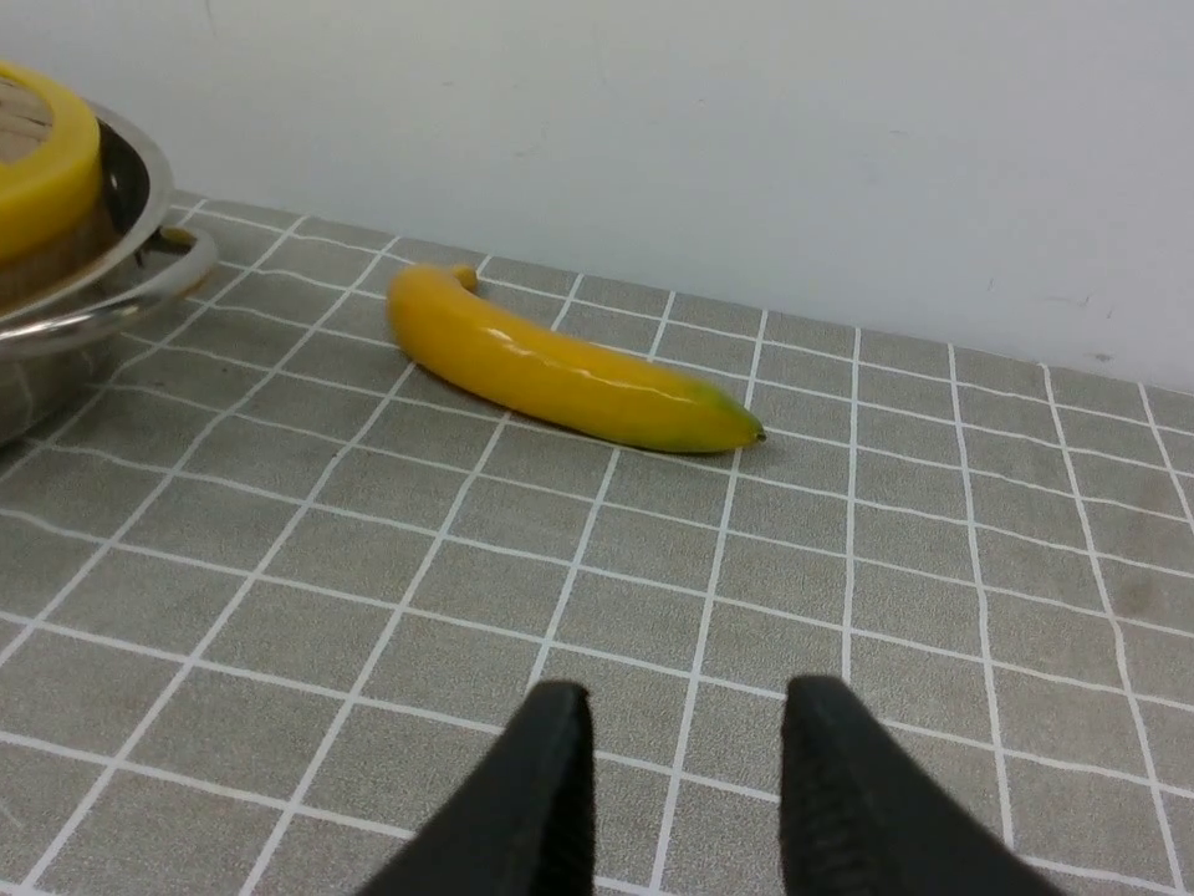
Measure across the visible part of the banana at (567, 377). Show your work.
Physical size ≈ 16.7 cm
Edges: (389, 291), (720, 451)
Size in the image = √((720 - 389)² + (451 - 291)²) = 368 px
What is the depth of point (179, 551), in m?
0.38
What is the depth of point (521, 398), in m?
0.47
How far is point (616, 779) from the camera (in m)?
0.33
